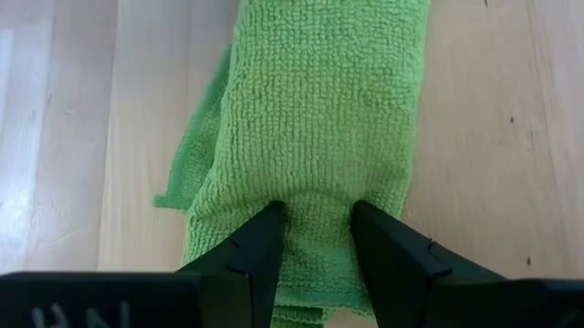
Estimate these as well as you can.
claw alignment to the green towel at pixel (298, 138) - Left 0.9 cm, up 3.2 cm.
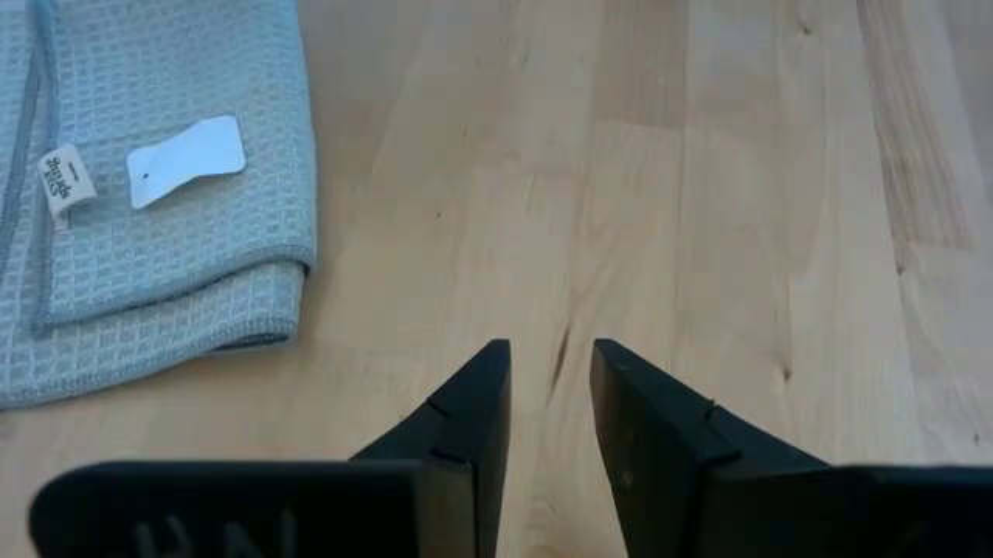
claw alignment to the small white label at pixel (202, 152) - Left 14.5 cm, up 3.4 cm.
